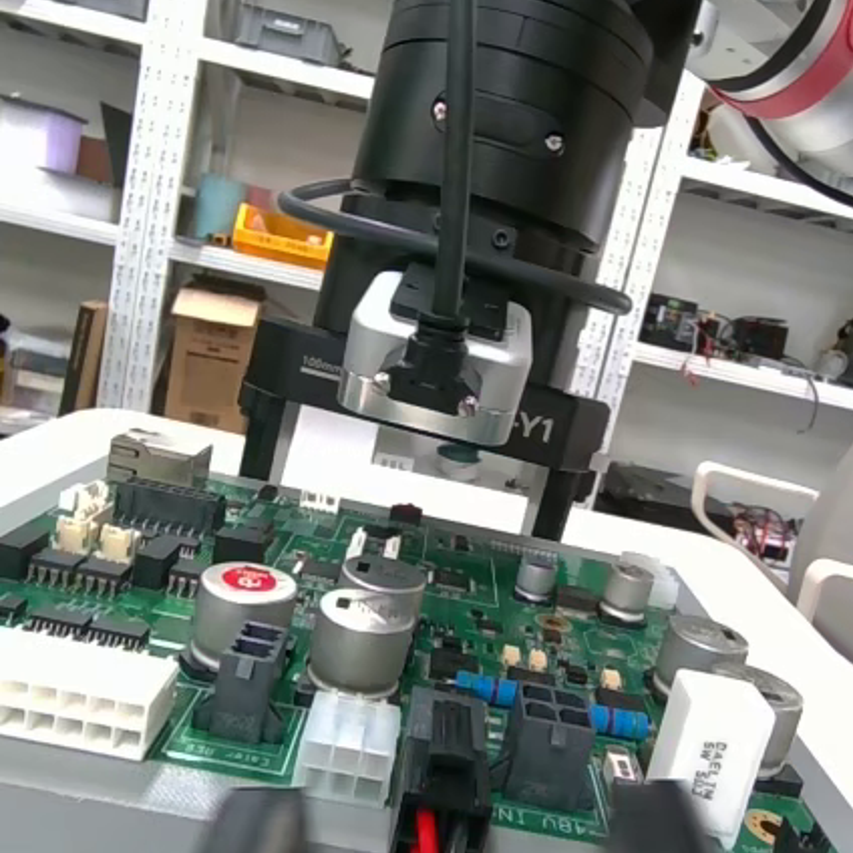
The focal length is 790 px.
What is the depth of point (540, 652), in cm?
18.3
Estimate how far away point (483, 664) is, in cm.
17.6
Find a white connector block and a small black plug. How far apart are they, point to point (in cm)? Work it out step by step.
White connector block: at (83, 699), depth ≈ 12.0 cm
Small black plug: at (443, 779), depth ≈ 11.4 cm
Offset across the image ≈ 5.6 cm
Depth offset = 12.0 - 11.4 = 0.6 cm
Total distance = √(offset across the image² + depth offset²) = √(5.6² + 0.6²) = 5.6 cm
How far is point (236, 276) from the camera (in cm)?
245.2
